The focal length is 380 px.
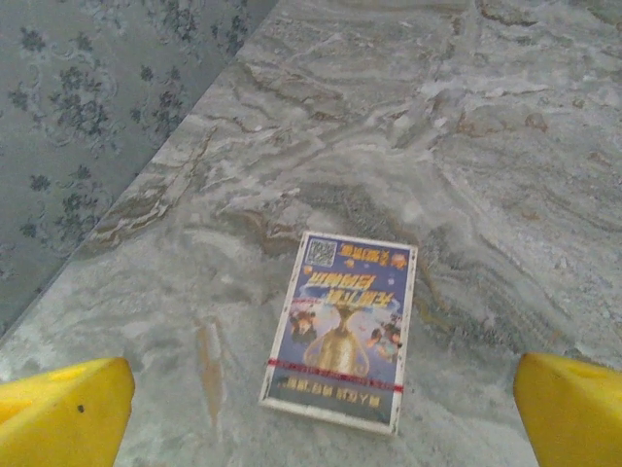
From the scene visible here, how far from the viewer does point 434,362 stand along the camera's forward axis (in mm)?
182

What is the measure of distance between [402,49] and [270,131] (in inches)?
5.04

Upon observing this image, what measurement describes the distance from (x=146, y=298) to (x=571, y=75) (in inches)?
12.50

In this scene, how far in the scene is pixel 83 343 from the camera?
0.205m

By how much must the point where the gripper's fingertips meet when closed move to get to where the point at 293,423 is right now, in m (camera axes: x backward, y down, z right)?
(-0.082, 0.052, -0.011)

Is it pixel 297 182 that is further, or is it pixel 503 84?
pixel 503 84

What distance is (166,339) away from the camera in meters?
0.202

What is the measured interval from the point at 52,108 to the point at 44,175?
4.5 centimetres

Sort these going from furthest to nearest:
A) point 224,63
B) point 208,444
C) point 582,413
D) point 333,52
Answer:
point 224,63
point 333,52
point 208,444
point 582,413

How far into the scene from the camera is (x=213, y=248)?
22.6 cm

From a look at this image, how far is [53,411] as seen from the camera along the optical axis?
0.222 ft

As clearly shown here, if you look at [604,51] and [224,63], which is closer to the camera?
[604,51]

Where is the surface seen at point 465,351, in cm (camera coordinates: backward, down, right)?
(-18.3, 5.7, 7.2)

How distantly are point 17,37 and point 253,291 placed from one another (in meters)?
0.195

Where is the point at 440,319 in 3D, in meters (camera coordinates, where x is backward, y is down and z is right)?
(-0.192, 0.043, 0.063)

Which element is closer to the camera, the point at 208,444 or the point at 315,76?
the point at 208,444

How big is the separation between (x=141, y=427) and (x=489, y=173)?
235mm

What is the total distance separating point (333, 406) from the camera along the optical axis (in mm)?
161

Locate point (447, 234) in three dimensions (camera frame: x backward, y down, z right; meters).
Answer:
(-0.215, 0.000, 0.074)

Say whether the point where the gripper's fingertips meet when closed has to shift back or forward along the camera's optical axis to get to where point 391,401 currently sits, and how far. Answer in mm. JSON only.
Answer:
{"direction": "forward", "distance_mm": 66}

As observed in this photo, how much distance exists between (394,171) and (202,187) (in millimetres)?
124

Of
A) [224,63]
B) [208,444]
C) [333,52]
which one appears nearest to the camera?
[208,444]

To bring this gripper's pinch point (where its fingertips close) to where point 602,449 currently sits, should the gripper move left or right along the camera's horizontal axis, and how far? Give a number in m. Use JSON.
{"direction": "right", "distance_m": 0.048}

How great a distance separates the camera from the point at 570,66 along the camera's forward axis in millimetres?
270

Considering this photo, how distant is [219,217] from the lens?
0.237m

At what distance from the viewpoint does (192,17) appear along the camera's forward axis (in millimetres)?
321

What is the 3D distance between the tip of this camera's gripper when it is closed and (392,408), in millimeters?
81
